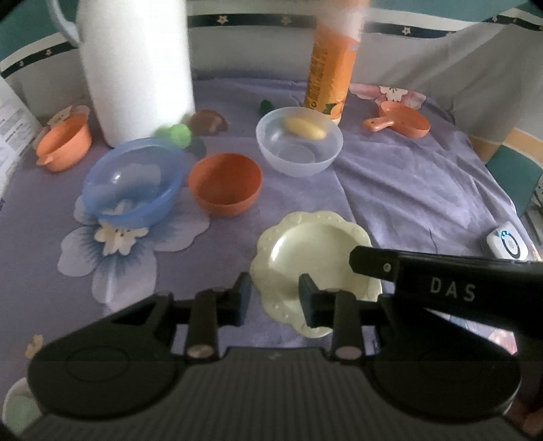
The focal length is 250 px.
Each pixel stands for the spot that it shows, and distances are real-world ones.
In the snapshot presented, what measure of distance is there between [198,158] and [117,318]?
0.233 meters

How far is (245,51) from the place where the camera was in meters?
0.327

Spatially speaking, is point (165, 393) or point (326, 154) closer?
point (165, 393)

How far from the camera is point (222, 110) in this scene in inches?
13.33

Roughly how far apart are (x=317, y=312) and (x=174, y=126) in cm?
26.6

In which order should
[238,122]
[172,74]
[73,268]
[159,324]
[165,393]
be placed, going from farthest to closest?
[238,122], [172,74], [73,268], [159,324], [165,393]

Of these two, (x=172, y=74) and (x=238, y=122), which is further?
(x=238, y=122)

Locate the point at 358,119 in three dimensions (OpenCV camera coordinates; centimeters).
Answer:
(13.1, -14.9, 35.2)

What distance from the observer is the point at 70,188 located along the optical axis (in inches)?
9.51

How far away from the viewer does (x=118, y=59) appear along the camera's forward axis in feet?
0.640

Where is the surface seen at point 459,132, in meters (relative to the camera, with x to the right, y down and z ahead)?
(0.369, -0.167, 0.377)

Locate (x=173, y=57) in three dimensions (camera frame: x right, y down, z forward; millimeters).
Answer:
(-118, -187, 236)

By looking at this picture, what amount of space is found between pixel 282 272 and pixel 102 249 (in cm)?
17.2

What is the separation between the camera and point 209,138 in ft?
0.977

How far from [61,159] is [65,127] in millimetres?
85

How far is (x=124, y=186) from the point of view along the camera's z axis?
24.7 centimetres

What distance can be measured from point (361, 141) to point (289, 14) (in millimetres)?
214

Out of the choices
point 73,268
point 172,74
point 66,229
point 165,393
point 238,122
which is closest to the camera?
point 165,393

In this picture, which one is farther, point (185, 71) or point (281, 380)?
point (185, 71)

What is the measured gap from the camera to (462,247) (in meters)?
0.222

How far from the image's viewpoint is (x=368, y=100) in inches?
15.61

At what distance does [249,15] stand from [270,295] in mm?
363

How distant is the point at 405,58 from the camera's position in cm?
34.3
